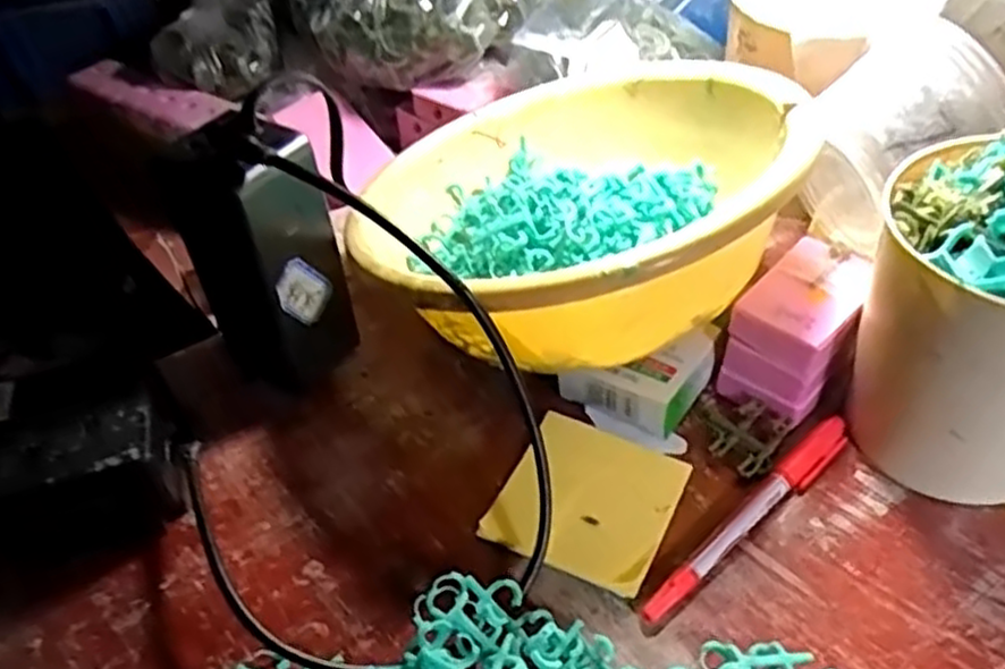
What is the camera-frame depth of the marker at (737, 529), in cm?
35.3
